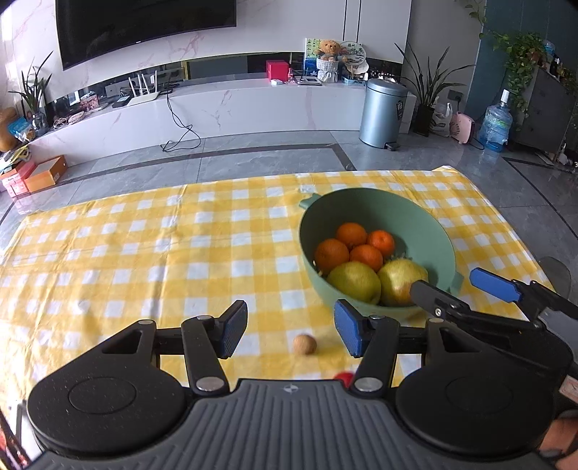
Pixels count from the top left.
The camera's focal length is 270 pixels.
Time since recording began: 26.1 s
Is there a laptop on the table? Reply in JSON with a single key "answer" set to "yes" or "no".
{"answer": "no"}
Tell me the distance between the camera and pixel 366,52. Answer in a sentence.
Judging by eye, pixel 366,52 is 149.9 cm from the camera.
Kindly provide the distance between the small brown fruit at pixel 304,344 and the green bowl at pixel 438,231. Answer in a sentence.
As the crow flies, the small brown fruit at pixel 304,344 to the green bowl at pixel 438,231 is 22.8 cm.
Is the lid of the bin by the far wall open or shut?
The bin's lid is shut.
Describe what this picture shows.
A black gripper reaches over a table with a yellow-and-white checked cloth and a green bowl of fruit, with a long white shelf, potted plants and a wall-mounted screen in the background.
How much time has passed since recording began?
26.1 seconds
